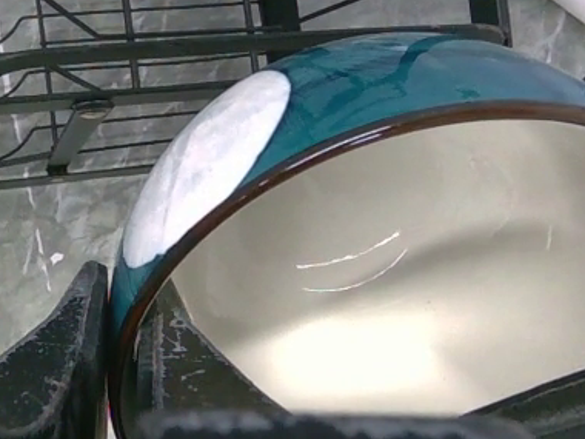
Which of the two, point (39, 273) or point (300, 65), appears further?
point (39, 273)

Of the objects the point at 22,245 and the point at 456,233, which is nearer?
the point at 456,233

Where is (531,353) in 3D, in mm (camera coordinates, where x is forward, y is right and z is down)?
(161, 52, 30)

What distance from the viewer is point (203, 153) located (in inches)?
4.16

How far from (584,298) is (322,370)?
0.190 ft

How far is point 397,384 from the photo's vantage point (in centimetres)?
17.0

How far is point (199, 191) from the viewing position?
0.100 metres

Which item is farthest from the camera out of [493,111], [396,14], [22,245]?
[396,14]

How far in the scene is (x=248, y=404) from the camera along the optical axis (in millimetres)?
78

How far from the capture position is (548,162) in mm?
139

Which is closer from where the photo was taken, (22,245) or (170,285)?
(170,285)

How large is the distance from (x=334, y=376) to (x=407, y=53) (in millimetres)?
86

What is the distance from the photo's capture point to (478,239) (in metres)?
0.157

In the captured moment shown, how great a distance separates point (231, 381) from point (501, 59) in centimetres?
6.4

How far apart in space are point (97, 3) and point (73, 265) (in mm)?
178

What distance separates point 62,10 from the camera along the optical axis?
1.342 feet

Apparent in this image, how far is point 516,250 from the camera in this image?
6.12 inches

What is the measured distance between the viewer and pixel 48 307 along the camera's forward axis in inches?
16.25

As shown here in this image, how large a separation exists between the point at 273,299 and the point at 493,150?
56 millimetres

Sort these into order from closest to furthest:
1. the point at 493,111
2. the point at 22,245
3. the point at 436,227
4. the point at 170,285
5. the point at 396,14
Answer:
1. the point at 493,111
2. the point at 170,285
3. the point at 436,227
4. the point at 22,245
5. the point at 396,14

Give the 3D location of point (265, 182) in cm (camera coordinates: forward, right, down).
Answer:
(9.5, -0.4, -0.5)

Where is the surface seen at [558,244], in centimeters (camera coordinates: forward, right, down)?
(15.1, 5.4, 0.5)

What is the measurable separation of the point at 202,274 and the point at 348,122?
0.058m
